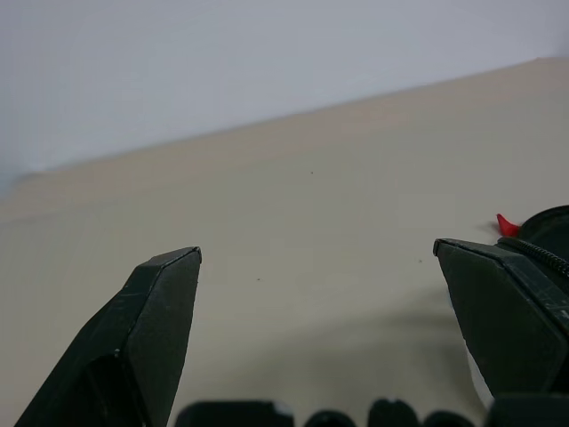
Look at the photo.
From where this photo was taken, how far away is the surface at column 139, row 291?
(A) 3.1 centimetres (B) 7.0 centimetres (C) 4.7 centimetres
(B)
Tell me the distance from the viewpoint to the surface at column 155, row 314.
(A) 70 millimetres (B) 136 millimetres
(A)
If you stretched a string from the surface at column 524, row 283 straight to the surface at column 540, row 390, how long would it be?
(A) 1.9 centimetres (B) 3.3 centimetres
(A)
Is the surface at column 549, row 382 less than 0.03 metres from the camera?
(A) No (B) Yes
(A)
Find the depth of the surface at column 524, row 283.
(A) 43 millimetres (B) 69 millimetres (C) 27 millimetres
(B)
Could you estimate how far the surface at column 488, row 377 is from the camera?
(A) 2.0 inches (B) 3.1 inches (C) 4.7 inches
(B)
